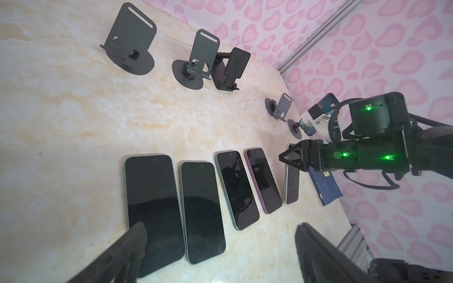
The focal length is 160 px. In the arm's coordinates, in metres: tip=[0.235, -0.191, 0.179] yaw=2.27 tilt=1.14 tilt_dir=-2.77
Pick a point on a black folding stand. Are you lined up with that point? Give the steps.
Black folding stand: pixel (225, 75)
Where the gripper would land, going straight down: (144, 244)
Error right in the image ~ 0.105 m
Error up in the image ~ 0.359 m
Image right, in the arm's axes = (cos(yaw), sin(yaw)) = (cos(2.27), sin(2.27)) = (-0.644, 0.765)
Image up, in the arm's axes = (-sin(yaw), cos(yaw)) = (-0.765, -0.644)
Move = error right * image right + error up * image up = 0.105 * (-0.644, 0.765) + 0.359 * (-0.765, -0.644) = (-0.342, -0.151) m
New position = tip + move = (0.235, -0.191) + (-0.342, -0.151) = (-0.107, -0.342) m
Distance to move = sqrt((-0.342)**2 + (-0.151)**2) = 0.374 m
Lined up (within 0.02 m)? 0.374 >= 0.02, so no
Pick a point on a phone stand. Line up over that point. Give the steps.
Phone stand: pixel (132, 31)
Where the gripper would land, going straight down: (144, 244)
Error right in the image ~ -0.105 m
Error up in the image ~ 0.284 m
Image right, in the arm's axes = (cos(yaw), sin(yaw)) = (cos(2.27), sin(2.27)) = (-0.644, 0.765)
Image up, in the arm's axes = (-sin(yaw), cos(yaw)) = (-0.765, -0.644)
Move = error right * image right + error up * image up = -0.105 * (-0.644, 0.765) + 0.284 * (-0.765, -0.644) = (-0.150, -0.263) m
New position = tip + move = (0.235, -0.191) + (-0.150, -0.263) = (0.085, -0.454) m
Distance to move = sqrt((-0.150)**2 + (-0.263)**2) = 0.303 m
Lined up already (within 0.02 m)? 0.303 >= 0.02, so no
